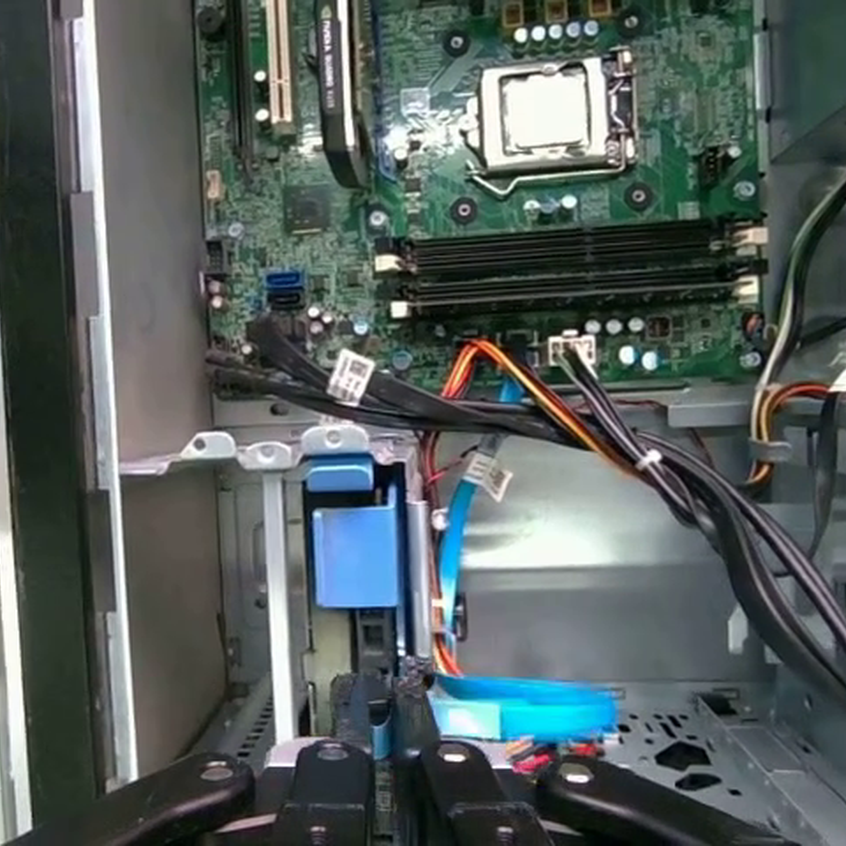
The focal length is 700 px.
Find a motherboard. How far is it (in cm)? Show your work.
Position in the image: (526, 175)
Edge pixels: (205, 194), (760, 194)
Size in pixels = 760 - 205 = 555 px
Actual size ≈ 24.3 cm
Distance = focal length × actual size / size in pixels = 700 × 24.3 / 555 = 30.6 cm
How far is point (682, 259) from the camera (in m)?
0.30
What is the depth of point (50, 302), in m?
0.17
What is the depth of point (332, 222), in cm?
32.0
